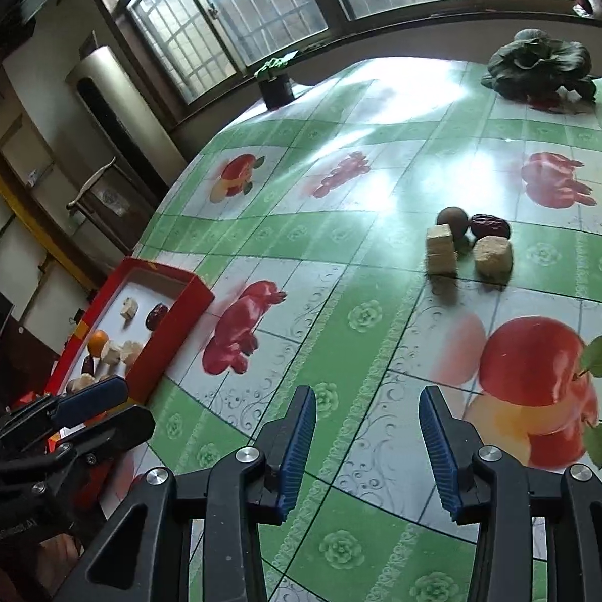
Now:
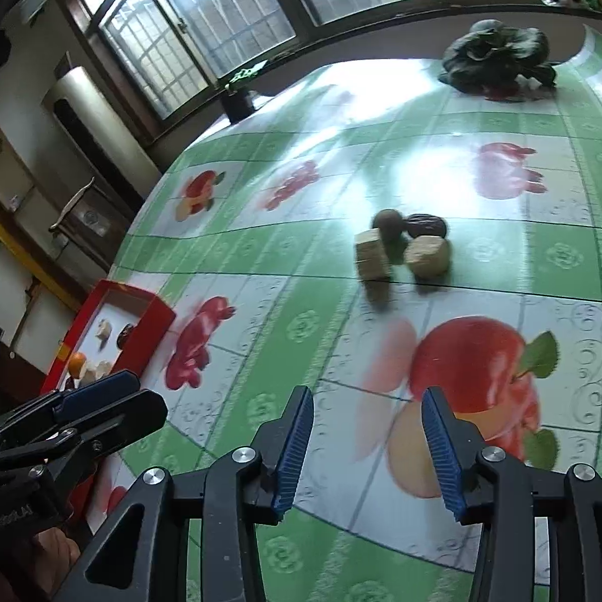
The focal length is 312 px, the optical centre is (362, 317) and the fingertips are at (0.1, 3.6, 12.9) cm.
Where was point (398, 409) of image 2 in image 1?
[469, 402]
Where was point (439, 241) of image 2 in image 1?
[506, 243]
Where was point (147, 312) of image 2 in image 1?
[184, 291]
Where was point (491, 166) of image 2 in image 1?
[543, 175]
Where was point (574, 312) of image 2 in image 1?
out of view
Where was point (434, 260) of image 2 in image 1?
[502, 260]
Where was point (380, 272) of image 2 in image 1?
[448, 267]
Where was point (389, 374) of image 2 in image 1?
[460, 367]
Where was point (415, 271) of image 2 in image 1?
[481, 269]
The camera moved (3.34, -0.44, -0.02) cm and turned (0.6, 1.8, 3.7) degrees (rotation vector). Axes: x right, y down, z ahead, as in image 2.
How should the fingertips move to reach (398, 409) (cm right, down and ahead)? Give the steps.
In image 1: (469, 402)
Lens distortion: too large to triangulate
Depth: about 14.5 cm
Right of the camera = (x - centre x) * depth / focal length = (398 - 362) * 14.5 / 312 = 1.7 cm
Down from the camera = (y - centre y) * depth / focal length = (409 - 317) * 14.5 / 312 = 4.3 cm
Offset = (right, down, depth) - fingertips = (1.7, 4.3, 14.5) - (0.1, 3.6, 12.9) = (1.6, 0.7, 1.6) cm
Between the fingers? maybe
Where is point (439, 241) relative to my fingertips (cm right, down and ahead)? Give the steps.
In image 1: (506, 243)
Lens distortion: too large to triangulate
Depth: about 17.2 cm
Right of the camera: about 4.4 cm
Down from the camera: about -4.3 cm
Offset = (right, down, depth) - fingertips = (4.4, -4.3, 17.2) - (0.1, 3.6, 12.9) = (4.3, -7.9, 4.3) cm
Between the fingers? no
